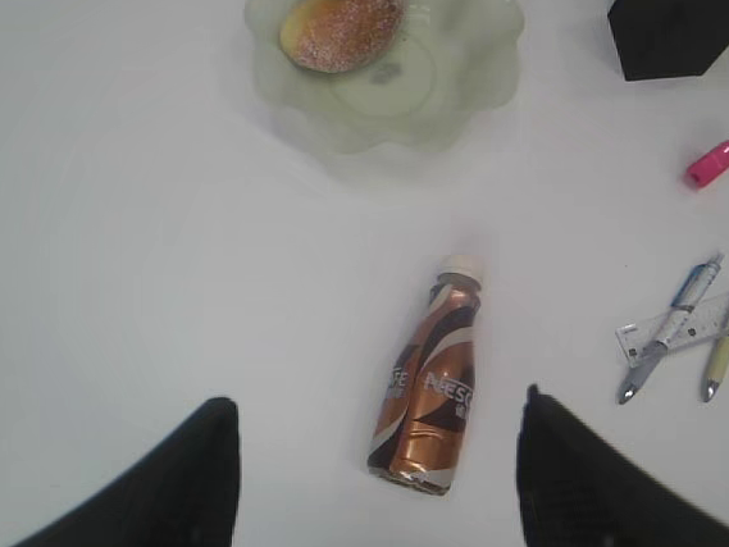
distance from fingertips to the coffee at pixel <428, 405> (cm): 28.8
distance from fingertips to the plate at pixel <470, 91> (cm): 44.0
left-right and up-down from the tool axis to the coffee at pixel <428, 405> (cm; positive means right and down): [3.4, 14.9]
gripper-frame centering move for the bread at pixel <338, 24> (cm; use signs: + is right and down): [-2.8, -7.8]
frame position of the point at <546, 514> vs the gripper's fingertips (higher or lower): lower
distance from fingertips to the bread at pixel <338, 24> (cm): 42.9
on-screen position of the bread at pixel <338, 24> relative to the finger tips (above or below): above
